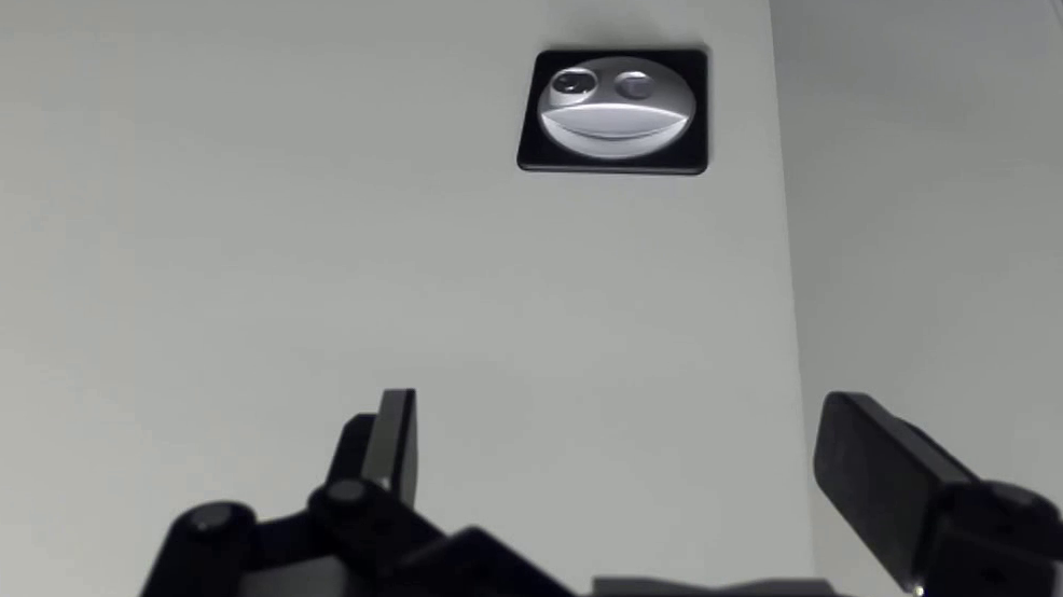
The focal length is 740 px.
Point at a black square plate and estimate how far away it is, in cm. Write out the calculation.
Position in the image: (682, 161)
Endpoints: (525, 111), (709, 111)
Span in pixels = 709 - 525 = 184 px
Real span ~ 9.4 cm
Depth = focal length * real span / span in pixels = 740 * 9.4 / 184 = 37.8 cm
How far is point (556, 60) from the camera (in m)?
0.410
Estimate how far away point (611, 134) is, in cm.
36.6
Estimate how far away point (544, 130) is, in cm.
38.1
